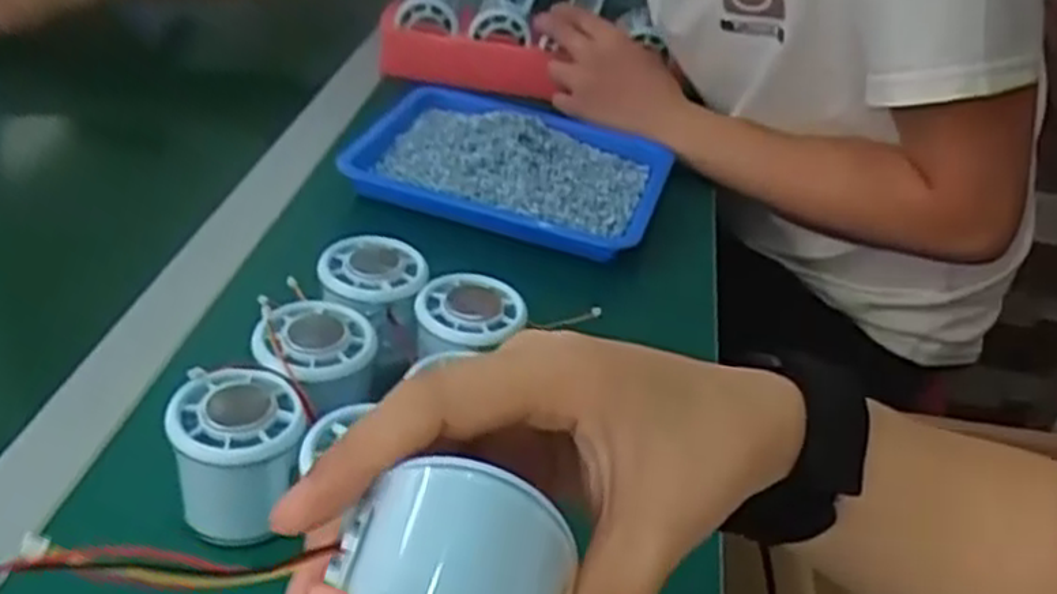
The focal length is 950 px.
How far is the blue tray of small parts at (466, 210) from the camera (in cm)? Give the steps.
Opposite edges: (365, 131), (655, 210)
Actual size ~ 23.4 cm
Apparent size = sqrt((655 - 365)**2 + (210 - 131)**2) = 301 px
Distance = focal length * actual size / apparent size = 950 * 23.4 / 301 = 73.9 cm
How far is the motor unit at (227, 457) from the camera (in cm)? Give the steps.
Opposite edges: (236, 367), (236, 547)
Actual size ~ 8.0 cm
Apparent size = 547 - 367 = 180 px
Distance = focal length * actual size / apparent size = 950 * 8.0 / 180 = 42.2 cm
